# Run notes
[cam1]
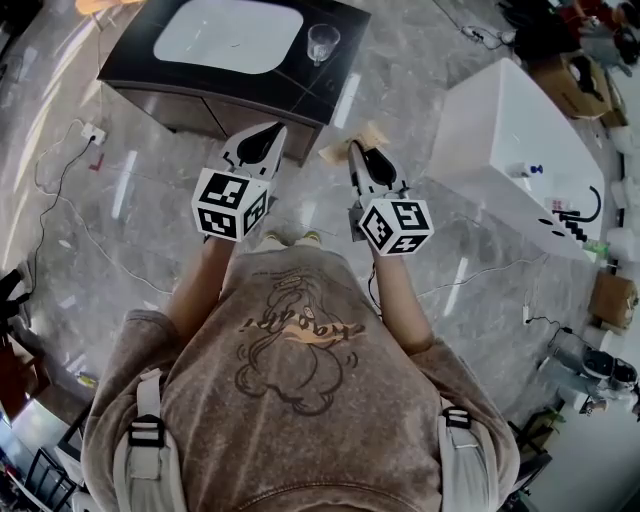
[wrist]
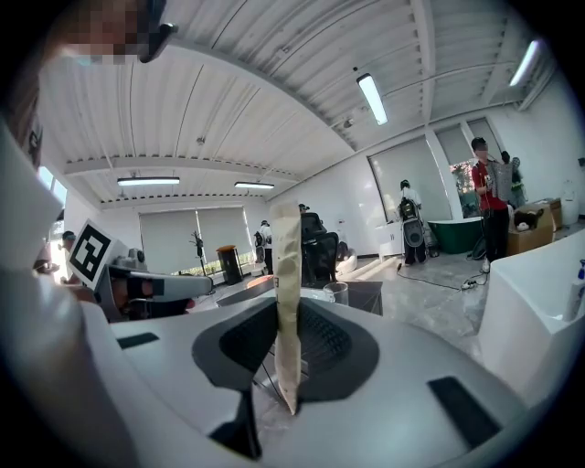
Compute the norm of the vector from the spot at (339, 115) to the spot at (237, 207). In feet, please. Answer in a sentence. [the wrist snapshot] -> The spot at (237, 207) lies at a distance from the spot at (339, 115) of about 13.3 feet.
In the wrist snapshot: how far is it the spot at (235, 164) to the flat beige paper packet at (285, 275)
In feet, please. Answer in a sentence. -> From the spot at (235, 164) to the flat beige paper packet at (285, 275) it is 11.1 feet.
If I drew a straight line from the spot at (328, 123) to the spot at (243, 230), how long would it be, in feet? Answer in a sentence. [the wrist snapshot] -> The spot at (328, 123) and the spot at (243, 230) are 13.1 feet apart.
